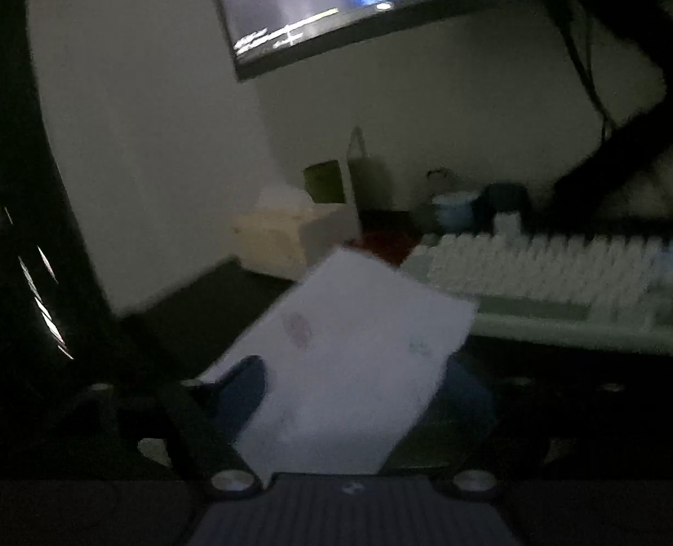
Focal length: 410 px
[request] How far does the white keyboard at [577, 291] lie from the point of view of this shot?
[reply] Roughly 28.7 centimetres.
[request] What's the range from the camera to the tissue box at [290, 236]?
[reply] Somewhere near 45.4 centimetres.
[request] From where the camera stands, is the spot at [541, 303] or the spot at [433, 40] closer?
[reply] That's the spot at [541, 303].
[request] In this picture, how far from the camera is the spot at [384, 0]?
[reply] About 27.6 centimetres.
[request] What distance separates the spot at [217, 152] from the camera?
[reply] Its depth is about 79.3 centimetres.
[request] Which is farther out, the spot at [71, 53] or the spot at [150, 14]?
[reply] That's the spot at [71, 53].
